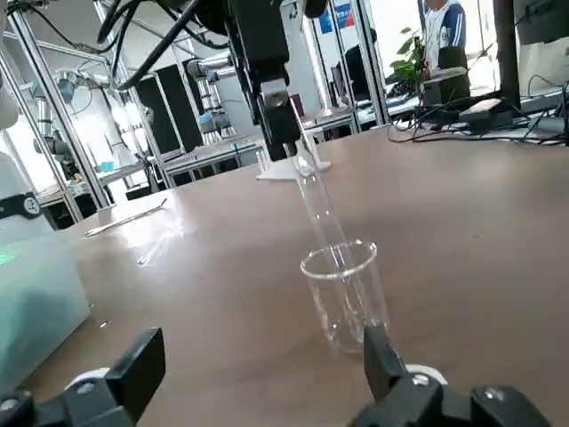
Looking through the camera, the spot at pixel <181, 170> is about 206.4 centimeters away.
Of the spot at pixel <367, 387> and the spot at pixel <15, 374>, the one sitting further away is the spot at pixel <15, 374>.
The distance of the spot at pixel <139, 225> from the spot at pixel <367, 387> is about 76.0 centimeters.
From where the picture was taken, the spot at pixel <139, 225> is about 83.1 centimeters away.
The distance between the camera and the spot at pixel <547, 379> comes out to 16.3 centimeters.
The distance from the spot at pixel <126, 398> to the spot at pixel <181, 170> is 206.3 centimeters.
